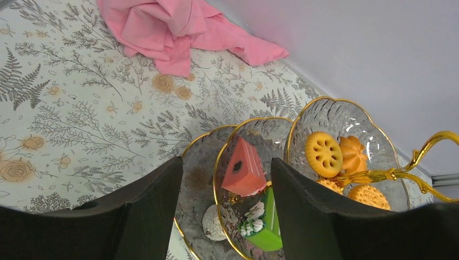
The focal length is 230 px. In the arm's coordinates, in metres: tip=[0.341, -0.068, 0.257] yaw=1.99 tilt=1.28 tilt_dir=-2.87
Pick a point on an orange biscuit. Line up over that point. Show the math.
Orange biscuit: at (324, 155)
Where the gripper would land: (155, 197)
Error right in the image ≈ 0.114 m
Error up in the image ≈ 0.024 m
Image right, in the arm's axes = (cos(yaw), sin(yaw)) = (cos(1.99), sin(1.99)) = (-0.407, 0.913)
Image up, in the arm's axes = (-sin(yaw), cos(yaw)) = (-0.913, -0.407)
Move = error right · image right + error up · image up = 0.114 · (-0.407, 0.913) + 0.024 · (-0.913, -0.407) = (-0.068, 0.094) m
Target = tip + move = (0.341, -0.068) + (-0.068, 0.094) = (0.273, 0.026) m
Distance to move = √((-0.068)² + 0.094²) = 0.116 m
Lined up before the move (within 0.02 m)? 0.116 ≥ 0.02, so no
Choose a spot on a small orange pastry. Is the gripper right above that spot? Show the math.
Small orange pastry: at (354, 157)
Where the gripper would land: (155, 197)
Error right in the image ≈ 0.153 m
Error up in the image ≈ 0.026 m
Image right, in the arm's axes = (cos(yaw), sin(yaw)) = (cos(1.99), sin(1.99)) = (-0.407, 0.913)
Image up, in the arm's axes = (-sin(yaw), cos(yaw)) = (-0.913, -0.407)
Move = error right · image right + error up · image up = 0.153 · (-0.407, 0.913) + 0.026 · (-0.913, -0.407) = (-0.086, 0.129) m
Target = tip + move = (0.341, -0.068) + (-0.086, 0.129) = (0.255, 0.061) m
Distance to move = √((-0.086)² + 0.129²) = 0.155 m
Lined up (within 0.02 m)? 0.155 ≥ 0.02, so no
